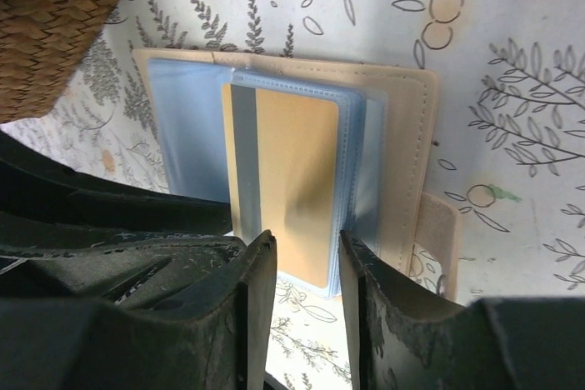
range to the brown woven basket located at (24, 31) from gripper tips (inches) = 7.3
